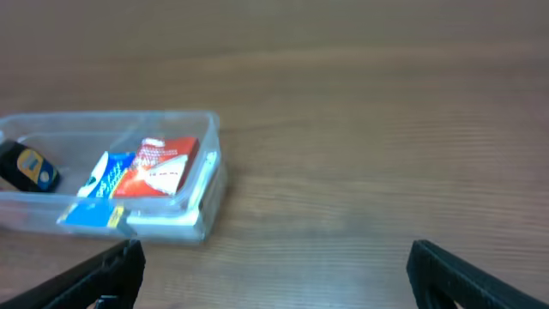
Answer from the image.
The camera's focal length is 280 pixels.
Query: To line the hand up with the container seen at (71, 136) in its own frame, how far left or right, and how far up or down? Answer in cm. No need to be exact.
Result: Left: 29 cm / down: 7 cm.
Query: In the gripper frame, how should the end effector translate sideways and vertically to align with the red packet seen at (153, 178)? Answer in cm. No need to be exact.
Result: Left: 13 cm / down: 8 cm.
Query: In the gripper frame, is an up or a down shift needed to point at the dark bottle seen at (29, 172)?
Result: Down.
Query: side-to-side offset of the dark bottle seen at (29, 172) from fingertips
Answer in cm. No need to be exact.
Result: Left: 34 cm.
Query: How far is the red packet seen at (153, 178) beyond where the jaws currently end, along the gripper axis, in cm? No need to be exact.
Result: 19 cm.
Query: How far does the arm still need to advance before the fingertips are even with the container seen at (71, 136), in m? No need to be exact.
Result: 0.30 m.
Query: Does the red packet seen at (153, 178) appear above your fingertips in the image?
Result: Yes.
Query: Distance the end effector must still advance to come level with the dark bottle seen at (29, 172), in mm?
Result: 262 mm.
